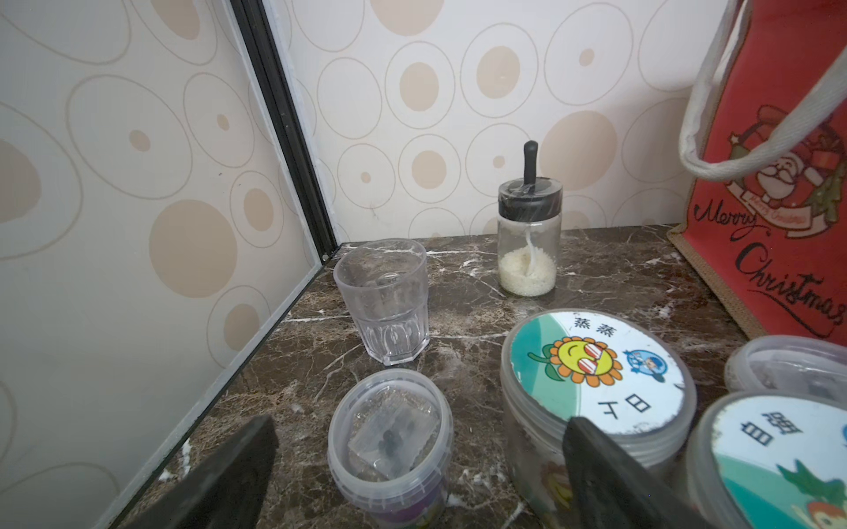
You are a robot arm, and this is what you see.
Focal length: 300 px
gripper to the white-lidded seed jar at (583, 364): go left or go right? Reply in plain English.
To bring the tool in line with the white-lidded seed jar at (583, 364), nudge it right.
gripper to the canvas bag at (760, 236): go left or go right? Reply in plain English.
To bring the tool in line with the canvas bag at (760, 236), nudge it right.
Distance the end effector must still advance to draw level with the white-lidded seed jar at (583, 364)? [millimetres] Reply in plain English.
Looking down the gripper's axis, the fingertips are behind the white-lidded seed jar at (583, 364) by 47 mm.
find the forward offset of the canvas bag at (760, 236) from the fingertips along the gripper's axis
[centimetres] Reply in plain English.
In the gripper's forward direction, the gap from the tips to the canvas bag at (760, 236) measures 17.7 cm.
